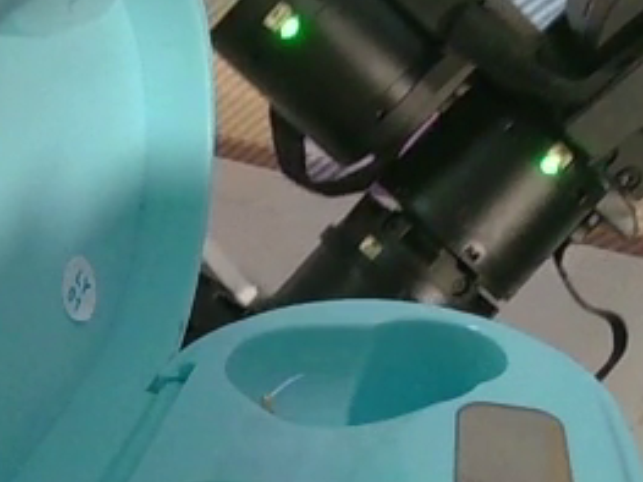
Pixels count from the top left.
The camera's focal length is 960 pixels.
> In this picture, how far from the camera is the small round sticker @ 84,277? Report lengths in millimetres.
87 mm
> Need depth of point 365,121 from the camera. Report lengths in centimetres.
27.2 cm
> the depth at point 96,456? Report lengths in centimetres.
7.9 cm
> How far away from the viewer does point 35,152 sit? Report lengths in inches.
3.0 in
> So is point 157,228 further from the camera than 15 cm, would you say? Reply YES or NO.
NO
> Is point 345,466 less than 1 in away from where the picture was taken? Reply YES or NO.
NO
